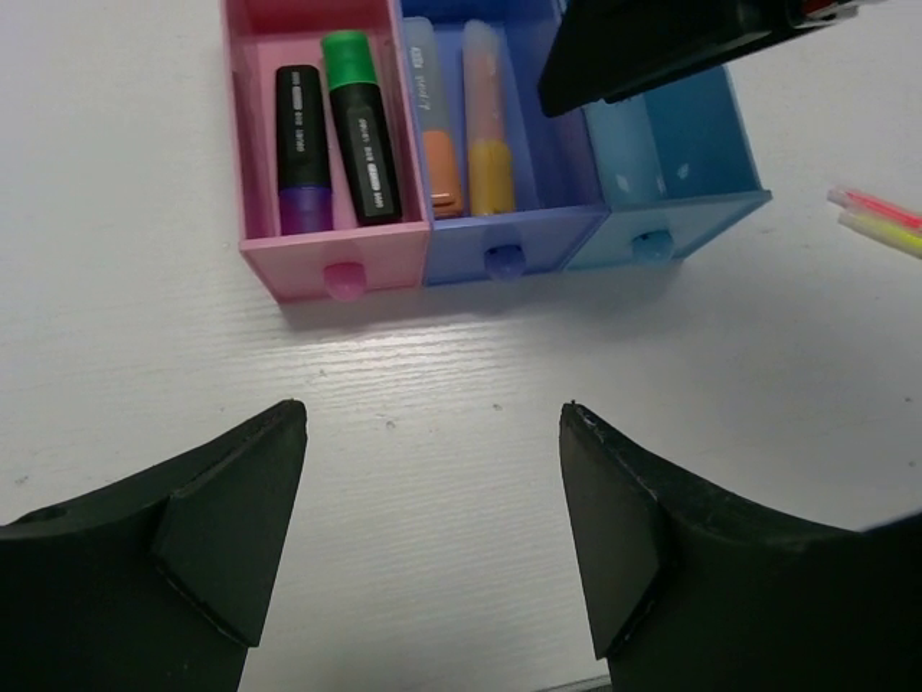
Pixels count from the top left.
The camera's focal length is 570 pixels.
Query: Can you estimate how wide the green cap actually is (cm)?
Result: 2.4
